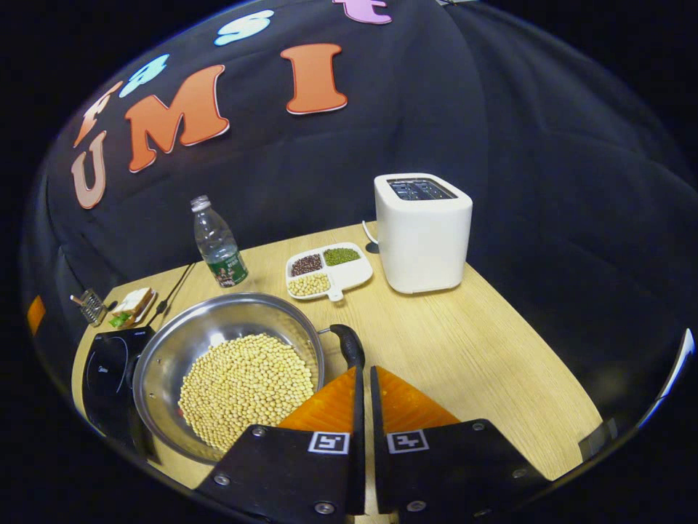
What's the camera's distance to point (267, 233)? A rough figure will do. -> 65 cm
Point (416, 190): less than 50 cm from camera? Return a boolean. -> true
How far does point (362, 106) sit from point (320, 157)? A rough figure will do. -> 20 cm
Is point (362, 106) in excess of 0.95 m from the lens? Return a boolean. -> false
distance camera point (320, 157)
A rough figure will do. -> 57 cm
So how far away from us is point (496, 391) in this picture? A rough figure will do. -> 17 cm
